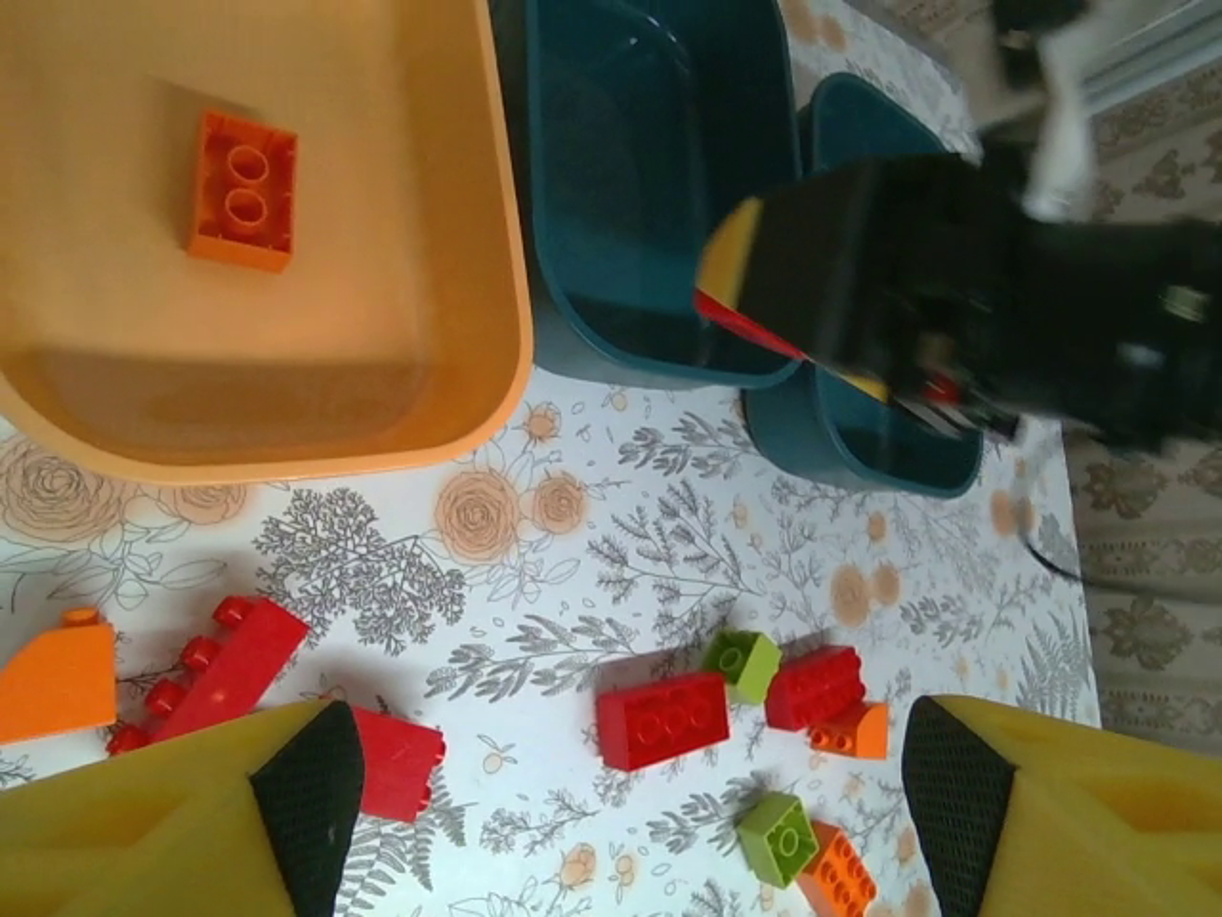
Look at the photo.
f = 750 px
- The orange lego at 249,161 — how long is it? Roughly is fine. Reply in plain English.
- Looks like 0.05 m.
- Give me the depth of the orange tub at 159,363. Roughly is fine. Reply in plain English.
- Around 0.25 m.
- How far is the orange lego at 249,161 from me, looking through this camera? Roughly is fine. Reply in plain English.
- The camera is 0.26 m from the orange lego at 249,161.
